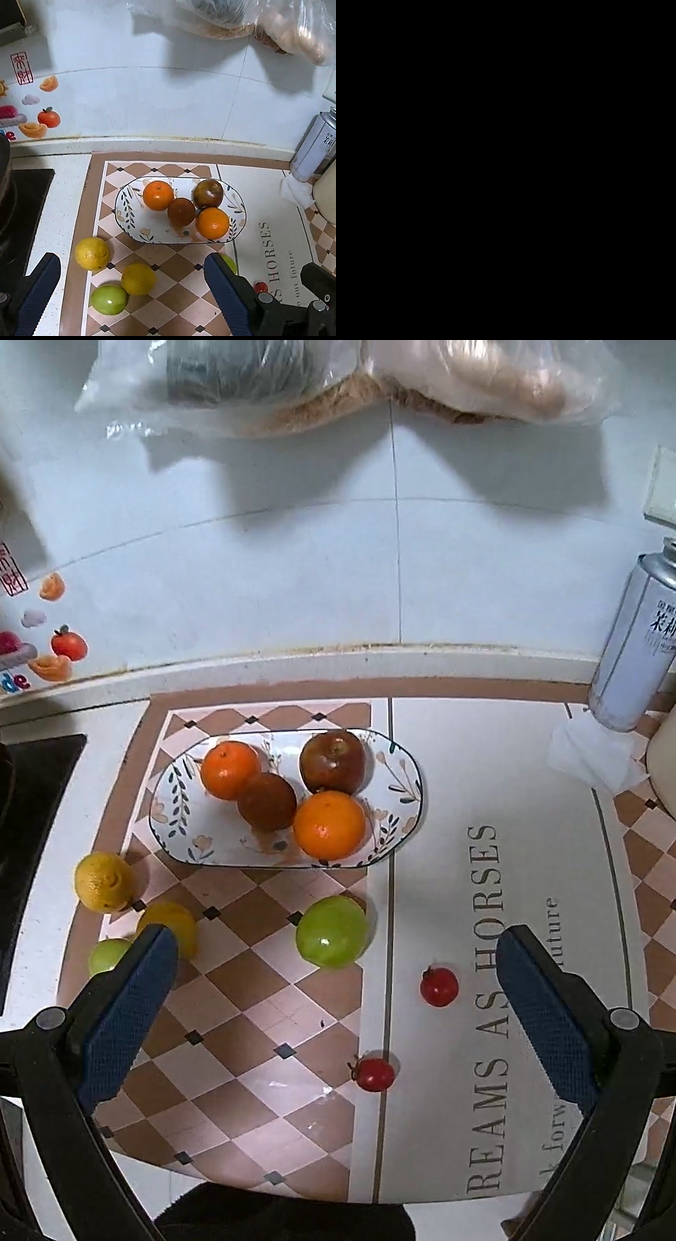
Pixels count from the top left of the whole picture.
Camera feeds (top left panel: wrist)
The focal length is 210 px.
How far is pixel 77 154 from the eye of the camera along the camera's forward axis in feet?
1.735

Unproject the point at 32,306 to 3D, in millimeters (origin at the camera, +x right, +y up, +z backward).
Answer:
(-54, -57, -58)

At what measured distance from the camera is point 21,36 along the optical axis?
8.89 inches

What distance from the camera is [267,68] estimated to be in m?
0.399

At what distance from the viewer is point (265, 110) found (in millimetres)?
487

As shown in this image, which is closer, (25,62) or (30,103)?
(25,62)

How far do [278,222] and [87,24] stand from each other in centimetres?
59.1

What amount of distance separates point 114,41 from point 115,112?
17.5cm

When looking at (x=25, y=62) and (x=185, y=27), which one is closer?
(x=185, y=27)

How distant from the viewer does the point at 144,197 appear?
0.412 meters

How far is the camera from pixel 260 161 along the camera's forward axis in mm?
590

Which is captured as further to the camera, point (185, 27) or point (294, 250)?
point (294, 250)

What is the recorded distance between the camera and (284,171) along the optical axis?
0.578m

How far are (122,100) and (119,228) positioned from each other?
0.280 meters

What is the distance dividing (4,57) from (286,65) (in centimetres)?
62.1

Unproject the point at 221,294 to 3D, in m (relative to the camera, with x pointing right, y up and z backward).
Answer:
(0.029, -0.060, -0.086)

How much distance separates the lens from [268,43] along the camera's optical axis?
1.067 ft

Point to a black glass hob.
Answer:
(27, 204)
